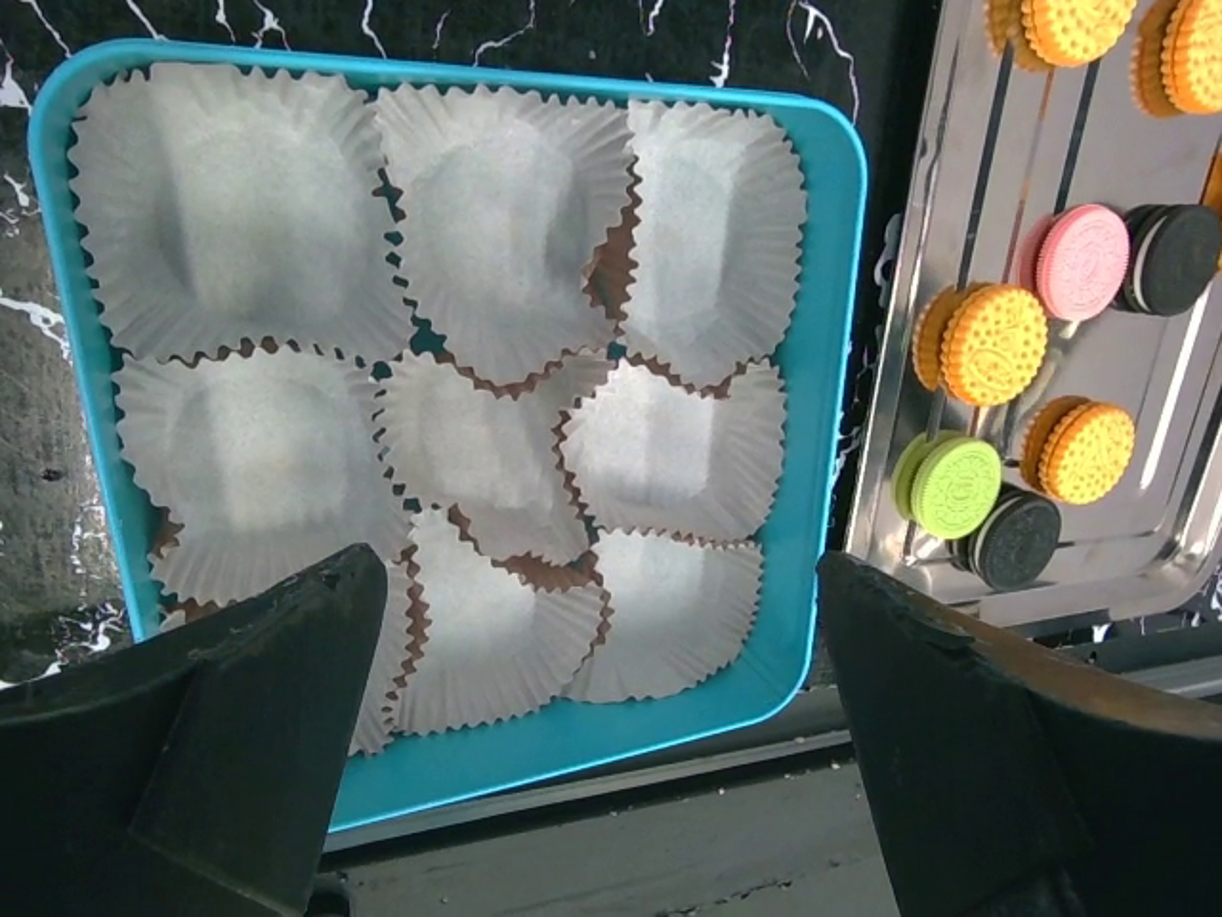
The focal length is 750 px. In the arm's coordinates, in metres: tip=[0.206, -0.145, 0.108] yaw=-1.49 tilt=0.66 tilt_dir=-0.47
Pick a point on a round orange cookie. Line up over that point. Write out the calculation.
Round orange cookie: at (995, 342)
Where the gripper would land: (511, 460)
Offset right in the image ≈ 0.197 m
Offset up in the image ≈ 0.023 m
Image right, in the arm's axes = (cos(yaw), sin(yaw)) = (cos(-1.49), sin(-1.49)) = (0.081, -0.997)
Image up, in the arm's axes = (-sin(yaw), cos(yaw)) = (0.997, 0.081)
Move = offset right * image right + offset up * image up = 0.197 * (0.081, -0.997) + 0.023 * (0.997, 0.081) = (0.039, -0.195) m
Target = tip + move = (0.206, -0.145) + (0.039, -0.195) = (0.245, -0.340) m
Distance to move = sqrt(0.039^2 + (-0.195)^2) = 0.199 m
Lined up before the move (within 0.02 m)? 0.199 >= 0.02, so no
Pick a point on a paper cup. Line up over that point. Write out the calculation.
Paper cup: at (510, 176)
Where the gripper would land: (511, 460)
Offset right in the image ≈ 0.006 m
Offset up in the image ≈ 0.077 m
Image right, in the arm's axes = (cos(yaw), sin(yaw)) = (cos(-1.49), sin(-1.49)) = (0.081, -0.997)
Image up, in the arm's axes = (-sin(yaw), cos(yaw)) = (0.997, 0.081)
Move = offset right * image right + offset up * image up = 0.006 * (0.081, -0.997) + 0.077 * (0.997, 0.081) = (0.077, 0.000) m
Target = tip + move = (0.206, -0.145) + (0.077, 0.000) = (0.283, -0.145) m
Distance to move = sqrt(0.077^2 + 0.000^2) = 0.077 m
Lined up before the move (within 0.02 m)? 0.077 >= 0.02, so no
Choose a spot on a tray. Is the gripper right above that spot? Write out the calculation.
Tray: at (426, 772)
Where the gripper would land: (511, 460)
Offset right in the image ≈ -0.032 m
Offset up in the image ≈ -0.087 m
Image right, in the arm's axes = (cos(yaw), sin(yaw)) = (cos(-1.49), sin(-1.49)) = (0.081, -0.997)
Image up, in the arm's axes = (-sin(yaw), cos(yaw)) = (0.997, 0.081)
Move = offset right * image right + offset up * image up = -0.032 * (0.081, -0.997) + (-0.087) * (0.997, 0.081) = (-0.089, 0.025) m
Target = tip + move = (0.206, -0.145) + (-0.089, 0.025) = (0.117, -0.120) m
Distance to move = sqrt((-0.089)^2 + 0.025^2) = 0.092 m
Lined up (within 0.02 m)? 0.092 >= 0.02, so no
